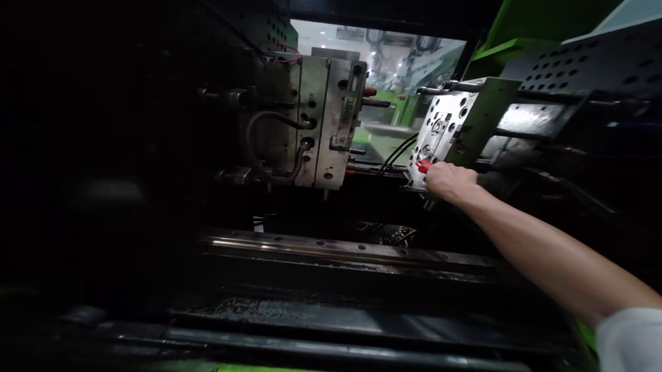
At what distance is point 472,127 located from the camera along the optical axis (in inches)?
16.08

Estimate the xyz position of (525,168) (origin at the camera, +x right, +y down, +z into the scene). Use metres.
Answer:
(0.445, -0.053, 0.466)

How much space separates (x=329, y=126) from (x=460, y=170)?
0.274m

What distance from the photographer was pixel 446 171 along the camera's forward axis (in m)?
0.370

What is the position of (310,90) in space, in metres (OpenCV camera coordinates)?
(-0.038, -0.241, 0.392)

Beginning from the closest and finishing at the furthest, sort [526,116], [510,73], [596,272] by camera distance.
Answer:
[596,272] → [526,116] → [510,73]

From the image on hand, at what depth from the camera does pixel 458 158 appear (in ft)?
1.484

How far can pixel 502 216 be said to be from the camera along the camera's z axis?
273 mm

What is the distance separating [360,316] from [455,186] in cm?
38.7

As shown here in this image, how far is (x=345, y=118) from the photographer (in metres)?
0.406

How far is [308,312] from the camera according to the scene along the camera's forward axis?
42.6 cm

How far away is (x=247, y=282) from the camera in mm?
443

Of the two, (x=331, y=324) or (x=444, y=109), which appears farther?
(x=444, y=109)

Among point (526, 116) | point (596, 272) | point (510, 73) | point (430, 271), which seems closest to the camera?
point (596, 272)

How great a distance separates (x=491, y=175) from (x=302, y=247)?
56.9 centimetres

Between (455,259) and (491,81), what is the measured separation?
1.431ft

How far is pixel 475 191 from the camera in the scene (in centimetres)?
32.4

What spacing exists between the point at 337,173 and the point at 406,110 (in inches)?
104.76

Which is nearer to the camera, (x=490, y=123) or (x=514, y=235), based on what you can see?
(x=514, y=235)

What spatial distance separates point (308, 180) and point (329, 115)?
0.205 meters

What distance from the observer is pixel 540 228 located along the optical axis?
248mm

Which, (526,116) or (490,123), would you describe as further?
(526,116)

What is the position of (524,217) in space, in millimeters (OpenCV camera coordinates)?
(251, 55, 266)
